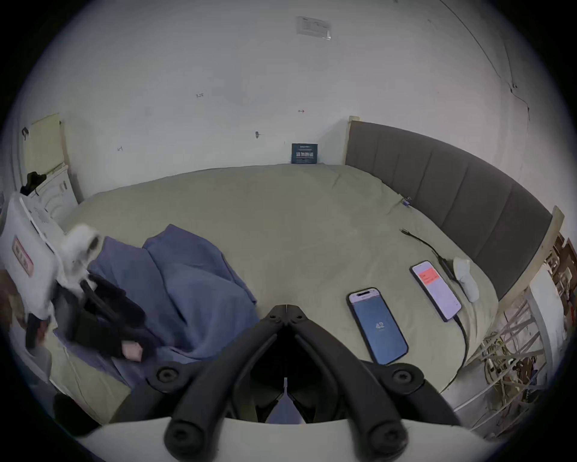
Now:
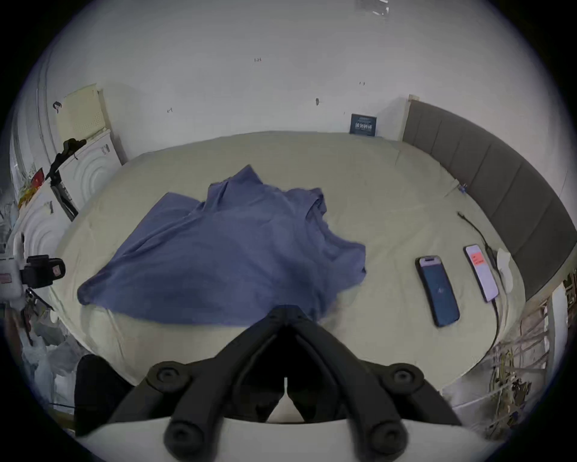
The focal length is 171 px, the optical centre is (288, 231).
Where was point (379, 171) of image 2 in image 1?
[311, 201]
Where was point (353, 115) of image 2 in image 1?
[294, 145]
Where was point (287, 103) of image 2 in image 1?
[227, 138]
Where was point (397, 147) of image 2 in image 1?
[337, 171]
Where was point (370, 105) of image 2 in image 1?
[311, 131]
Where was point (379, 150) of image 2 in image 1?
[317, 177]
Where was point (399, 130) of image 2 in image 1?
[341, 153]
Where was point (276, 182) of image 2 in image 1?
[202, 227]
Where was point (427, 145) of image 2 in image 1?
[368, 164]
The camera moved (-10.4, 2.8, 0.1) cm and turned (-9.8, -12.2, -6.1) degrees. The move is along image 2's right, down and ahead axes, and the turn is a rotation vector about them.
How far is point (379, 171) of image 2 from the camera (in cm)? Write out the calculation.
Match in image 1: (311, 201)
Lens distortion: too large to triangulate
Estimated depth ≈ 51.3 cm
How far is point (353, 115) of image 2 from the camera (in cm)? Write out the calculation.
Match in image 1: (294, 145)
Lens distortion: too large to triangulate
Estimated depth ≈ 86.8 cm
